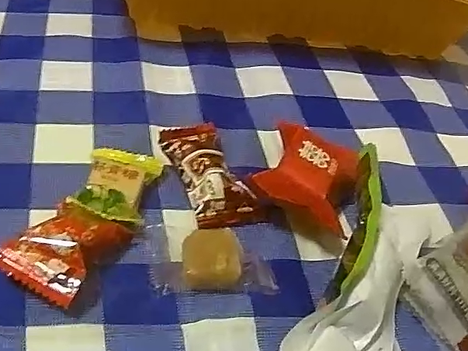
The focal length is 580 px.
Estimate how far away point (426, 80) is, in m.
0.352
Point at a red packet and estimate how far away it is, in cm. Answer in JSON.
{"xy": [313, 173], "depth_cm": 23.6}
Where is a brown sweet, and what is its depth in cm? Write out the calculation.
Position in the image: (209, 251)
Endpoints: (212, 229), (212, 290)
Size in the image = 290 - 229 = 61 px
True size ≈ 2.4 cm
Distance from the camera = focal length * true size / size in the image = 580 * 2.4 / 61 = 22.8 cm
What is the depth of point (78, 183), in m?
0.241
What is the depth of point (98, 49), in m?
0.310
